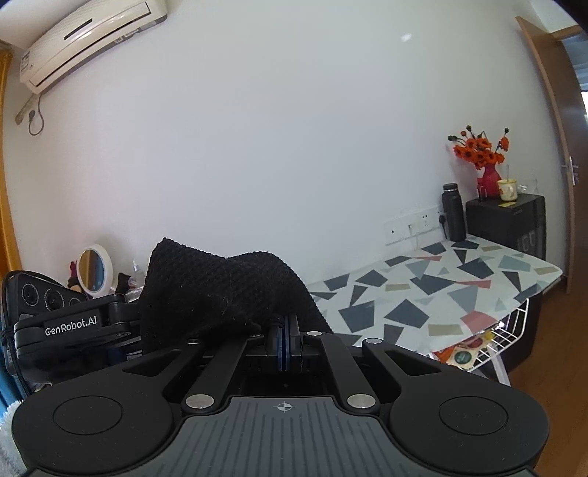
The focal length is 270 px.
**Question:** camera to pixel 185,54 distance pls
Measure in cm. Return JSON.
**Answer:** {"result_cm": 89}

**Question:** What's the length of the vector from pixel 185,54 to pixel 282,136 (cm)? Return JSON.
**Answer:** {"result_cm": 58}

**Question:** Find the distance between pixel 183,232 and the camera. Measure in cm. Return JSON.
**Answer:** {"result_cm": 106}

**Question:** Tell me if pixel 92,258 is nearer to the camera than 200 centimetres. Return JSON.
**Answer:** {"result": true}

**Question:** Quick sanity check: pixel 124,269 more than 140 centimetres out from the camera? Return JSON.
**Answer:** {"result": false}

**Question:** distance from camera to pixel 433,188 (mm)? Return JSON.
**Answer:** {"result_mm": 1057}

